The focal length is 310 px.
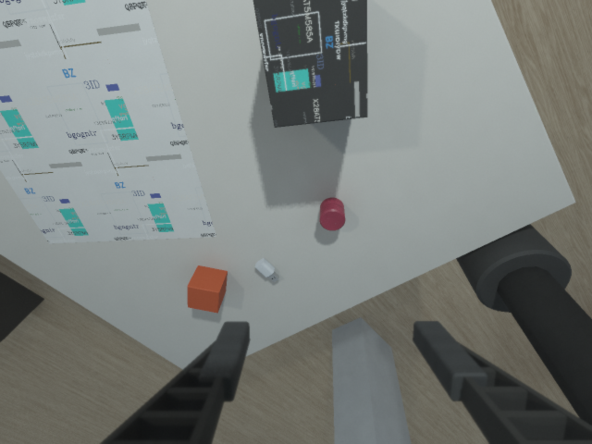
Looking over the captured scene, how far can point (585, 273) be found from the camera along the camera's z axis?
1.26 metres

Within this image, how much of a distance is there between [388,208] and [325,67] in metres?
0.17

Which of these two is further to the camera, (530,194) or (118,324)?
(118,324)

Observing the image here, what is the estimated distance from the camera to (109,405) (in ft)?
7.31

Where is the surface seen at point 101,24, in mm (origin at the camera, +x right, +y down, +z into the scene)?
(-152, -154, 238)

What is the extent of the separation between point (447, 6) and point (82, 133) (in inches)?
12.74

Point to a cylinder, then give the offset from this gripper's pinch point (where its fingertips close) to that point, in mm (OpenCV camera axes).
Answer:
(332, 214), offset (23, -41, 191)

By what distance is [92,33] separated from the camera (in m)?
0.24

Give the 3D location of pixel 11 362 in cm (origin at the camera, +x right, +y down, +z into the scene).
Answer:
(-186.1, 91.7, 200.3)

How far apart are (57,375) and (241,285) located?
2.45 meters

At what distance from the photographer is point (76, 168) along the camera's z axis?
1.017 ft

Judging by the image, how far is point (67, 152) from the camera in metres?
0.30

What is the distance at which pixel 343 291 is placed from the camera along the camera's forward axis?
374 mm

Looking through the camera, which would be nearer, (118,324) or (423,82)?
(423,82)

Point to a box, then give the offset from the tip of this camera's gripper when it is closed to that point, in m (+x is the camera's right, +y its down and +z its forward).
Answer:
[314,59], offset (0.000, -0.125, 0.077)

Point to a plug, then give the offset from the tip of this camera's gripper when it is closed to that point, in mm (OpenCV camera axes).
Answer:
(266, 269), offset (-44, 21, 255)

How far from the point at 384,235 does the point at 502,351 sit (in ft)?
5.55

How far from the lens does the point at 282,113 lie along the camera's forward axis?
189mm

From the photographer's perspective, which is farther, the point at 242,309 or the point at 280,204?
the point at 242,309

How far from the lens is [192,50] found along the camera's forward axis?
243 millimetres

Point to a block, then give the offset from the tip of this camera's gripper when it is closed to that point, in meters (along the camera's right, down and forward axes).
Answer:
[206,289], offset (-0.110, 0.041, 0.246)
